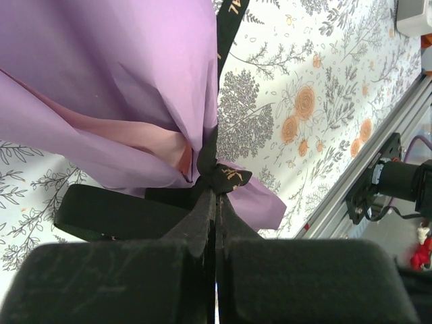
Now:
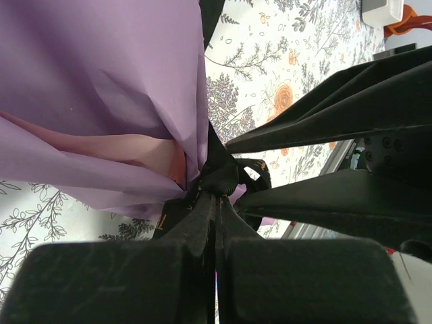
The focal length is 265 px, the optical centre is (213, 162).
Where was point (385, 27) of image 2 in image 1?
[422, 37]
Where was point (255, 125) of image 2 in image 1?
[273, 122]
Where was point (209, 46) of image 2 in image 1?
[234, 42]
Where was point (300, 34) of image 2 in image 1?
[326, 38]
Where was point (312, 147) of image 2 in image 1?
[332, 151]
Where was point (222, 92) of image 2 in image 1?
[243, 87]
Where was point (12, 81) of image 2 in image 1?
[57, 57]
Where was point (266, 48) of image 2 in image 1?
[291, 49]
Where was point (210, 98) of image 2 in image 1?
[230, 92]
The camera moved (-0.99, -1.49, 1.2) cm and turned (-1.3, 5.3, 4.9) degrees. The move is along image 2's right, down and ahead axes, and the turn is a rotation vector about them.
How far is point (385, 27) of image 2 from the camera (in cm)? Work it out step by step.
Match in image 1: (422, 37)
Lens distortion: small
Without the rotation = (422, 37) rotated by (1.3, -5.3, -4.9) degrees = (376, 22)
Shift in x = 376 − 385 = -9 px, too small to triangulate
Estimated depth ≈ 57.8 cm
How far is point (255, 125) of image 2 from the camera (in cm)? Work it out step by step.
Match in image 1: (273, 122)
Lens distortion: small
Without the rotation = (273, 122) rotated by (1.3, -5.3, -4.9) degrees = (244, 113)
Shift in y = 113 − 125 = -12 px
Pixels from centre = 113 − 162 = -49 px
Depth = (focal length × move down − pixels from centre × move ahead) / shift = (265 × (-1.49) − (-49) × 1.2) / (-12) = (-394.85 − (-58.8)) / (-12) = -336.05 / (-12) = 28.0 cm
